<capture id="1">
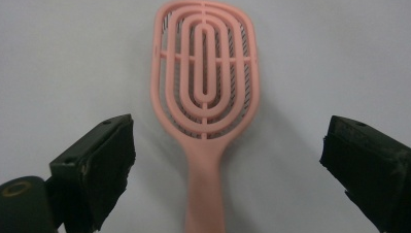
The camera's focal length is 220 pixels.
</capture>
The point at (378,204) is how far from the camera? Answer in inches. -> 2.7 in.
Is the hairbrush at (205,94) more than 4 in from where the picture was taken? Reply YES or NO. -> YES
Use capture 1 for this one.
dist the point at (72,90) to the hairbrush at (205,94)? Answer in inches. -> About 4.0 in apart.
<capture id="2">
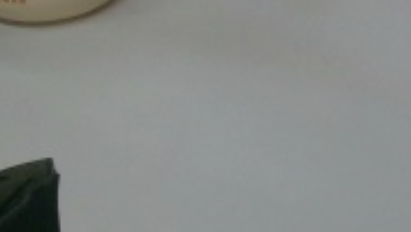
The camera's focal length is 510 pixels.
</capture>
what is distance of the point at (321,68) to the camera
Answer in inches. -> That's 10.7 in.
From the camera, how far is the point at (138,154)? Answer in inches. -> Roughly 8.8 in from the viewpoint.
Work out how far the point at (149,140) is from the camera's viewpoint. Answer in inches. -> Roughly 9.1 in.
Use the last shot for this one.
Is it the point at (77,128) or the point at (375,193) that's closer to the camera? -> It's the point at (375,193).
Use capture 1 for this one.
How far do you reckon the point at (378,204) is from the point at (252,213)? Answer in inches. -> Just about 4.1 in.
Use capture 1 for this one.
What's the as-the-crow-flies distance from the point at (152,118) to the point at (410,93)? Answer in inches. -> I'd say 9.4 in.
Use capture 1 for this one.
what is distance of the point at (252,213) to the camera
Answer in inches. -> 6.4 in or so.
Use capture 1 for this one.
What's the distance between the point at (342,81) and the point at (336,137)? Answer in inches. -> roughly 5.7 in
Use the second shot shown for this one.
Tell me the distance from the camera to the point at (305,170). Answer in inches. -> Its depth is about 8.4 in.
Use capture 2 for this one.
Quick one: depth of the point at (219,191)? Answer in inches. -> It's roughly 8.0 in from the lens.
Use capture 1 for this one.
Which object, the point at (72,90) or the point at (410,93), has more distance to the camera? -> It would be the point at (410,93).
